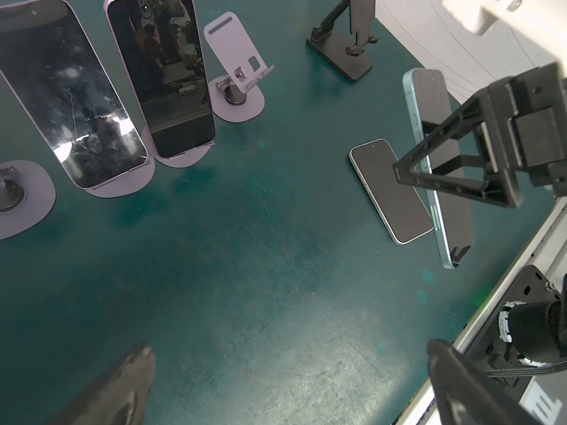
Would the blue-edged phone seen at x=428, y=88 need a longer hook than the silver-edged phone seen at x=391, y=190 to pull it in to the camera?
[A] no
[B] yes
[A]
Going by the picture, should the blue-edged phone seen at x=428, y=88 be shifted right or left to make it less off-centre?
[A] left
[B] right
[A]
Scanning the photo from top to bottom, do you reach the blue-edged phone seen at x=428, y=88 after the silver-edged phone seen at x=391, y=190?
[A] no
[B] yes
[A]
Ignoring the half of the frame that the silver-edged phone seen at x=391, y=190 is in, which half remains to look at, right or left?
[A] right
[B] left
[B]
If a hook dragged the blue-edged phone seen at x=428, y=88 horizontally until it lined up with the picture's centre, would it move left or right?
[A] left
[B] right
[A]
